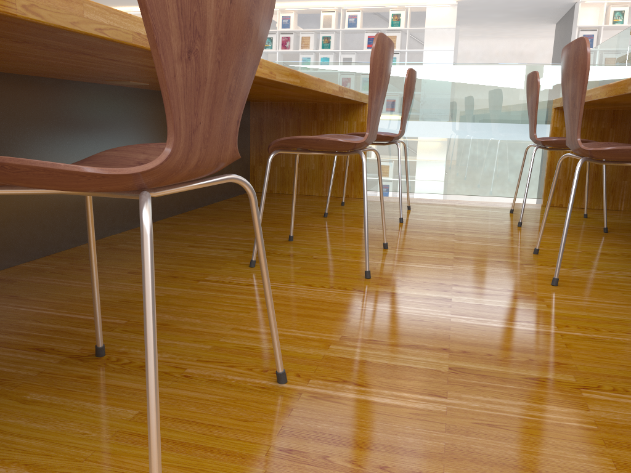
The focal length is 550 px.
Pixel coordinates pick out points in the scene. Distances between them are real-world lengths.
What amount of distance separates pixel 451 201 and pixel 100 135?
6.75 ft

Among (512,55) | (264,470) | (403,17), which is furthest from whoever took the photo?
(512,55)

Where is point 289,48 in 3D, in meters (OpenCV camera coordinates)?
(-0.43, -3.17, 9.21)

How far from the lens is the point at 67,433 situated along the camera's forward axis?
30.7 inches

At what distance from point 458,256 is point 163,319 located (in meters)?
1.08

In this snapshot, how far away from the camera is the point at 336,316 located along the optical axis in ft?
4.19

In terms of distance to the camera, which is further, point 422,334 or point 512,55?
point 512,55

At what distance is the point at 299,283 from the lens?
153 cm

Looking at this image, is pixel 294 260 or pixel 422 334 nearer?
pixel 422 334

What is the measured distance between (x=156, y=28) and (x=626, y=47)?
16.3ft

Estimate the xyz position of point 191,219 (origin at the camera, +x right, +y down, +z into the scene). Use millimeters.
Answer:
(-555, -76, 2457)

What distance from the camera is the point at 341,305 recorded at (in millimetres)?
1354

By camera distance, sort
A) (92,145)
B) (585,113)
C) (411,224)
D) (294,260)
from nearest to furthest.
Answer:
(294,260)
(92,145)
(411,224)
(585,113)

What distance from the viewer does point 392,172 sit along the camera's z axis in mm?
3350

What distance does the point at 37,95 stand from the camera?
166 cm

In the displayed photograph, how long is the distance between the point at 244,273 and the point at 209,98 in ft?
3.33

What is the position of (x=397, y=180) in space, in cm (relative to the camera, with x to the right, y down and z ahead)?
(50, -34, 336)

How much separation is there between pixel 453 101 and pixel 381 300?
214 cm

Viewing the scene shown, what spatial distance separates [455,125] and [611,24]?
248 inches

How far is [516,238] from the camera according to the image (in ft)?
7.31

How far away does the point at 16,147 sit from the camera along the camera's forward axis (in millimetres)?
1599

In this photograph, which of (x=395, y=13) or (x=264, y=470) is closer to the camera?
(x=264, y=470)

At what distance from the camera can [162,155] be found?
0.59 metres
